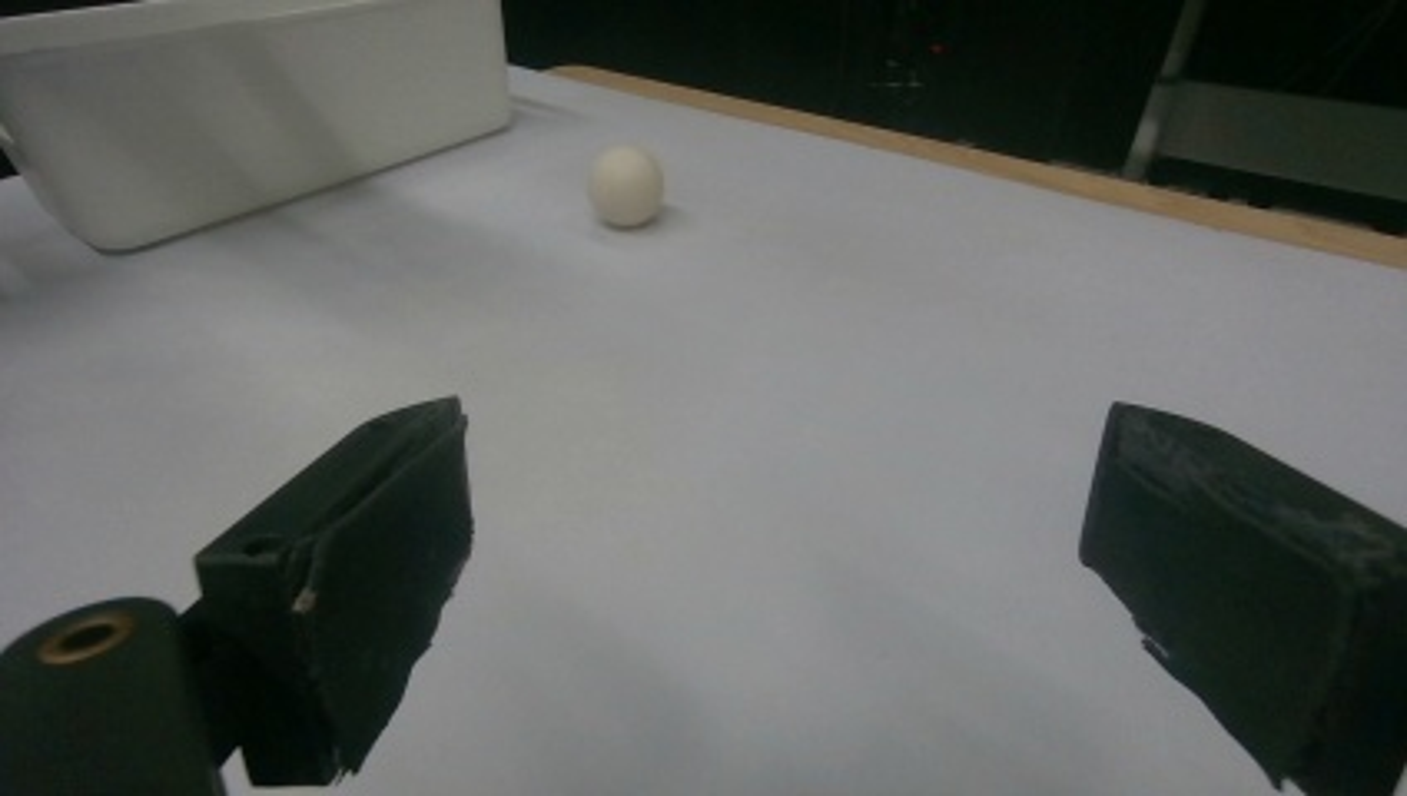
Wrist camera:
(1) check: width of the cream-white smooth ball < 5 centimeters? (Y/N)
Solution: Y.
